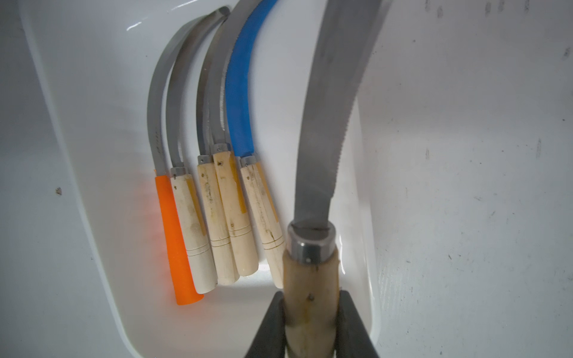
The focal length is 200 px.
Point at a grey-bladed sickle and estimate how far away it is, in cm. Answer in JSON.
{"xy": [212, 20], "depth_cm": 20.1}
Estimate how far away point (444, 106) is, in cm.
19.4
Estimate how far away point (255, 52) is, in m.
0.207
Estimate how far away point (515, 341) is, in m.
0.214
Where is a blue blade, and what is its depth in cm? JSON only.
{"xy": [237, 70], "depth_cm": 20.1}
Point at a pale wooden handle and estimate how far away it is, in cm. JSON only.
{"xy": [200, 255], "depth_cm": 22.9}
